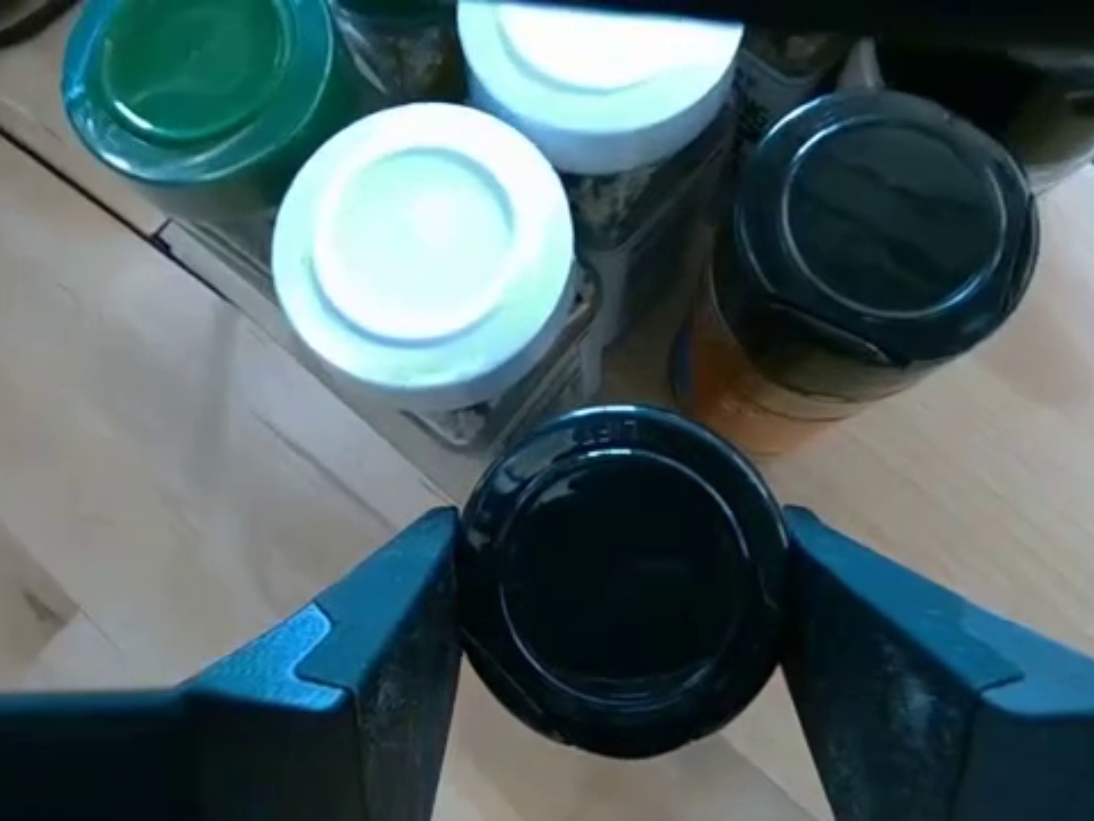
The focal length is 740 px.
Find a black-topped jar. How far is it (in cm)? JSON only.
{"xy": [627, 568], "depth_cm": 9.6}
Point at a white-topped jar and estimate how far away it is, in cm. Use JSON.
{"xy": [425, 229], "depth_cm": 10.8}
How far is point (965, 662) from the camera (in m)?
0.06
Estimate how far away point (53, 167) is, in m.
0.29
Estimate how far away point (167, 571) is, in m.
0.25
